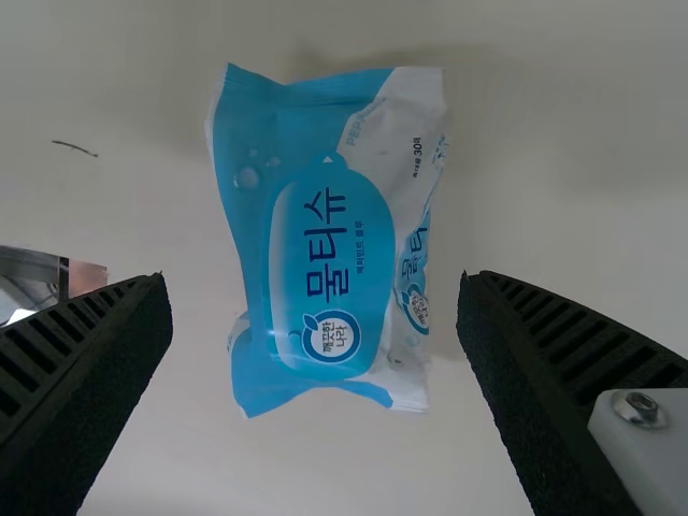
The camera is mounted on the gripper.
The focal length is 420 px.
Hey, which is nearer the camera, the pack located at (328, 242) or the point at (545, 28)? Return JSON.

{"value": "pack located at (328, 242)"}

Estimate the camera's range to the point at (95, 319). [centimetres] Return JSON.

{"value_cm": 9.1}

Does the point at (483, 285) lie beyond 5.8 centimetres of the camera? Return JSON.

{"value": true}

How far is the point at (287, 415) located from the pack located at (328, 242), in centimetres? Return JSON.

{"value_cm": 12.4}

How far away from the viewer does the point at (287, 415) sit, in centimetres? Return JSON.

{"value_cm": 22.3}

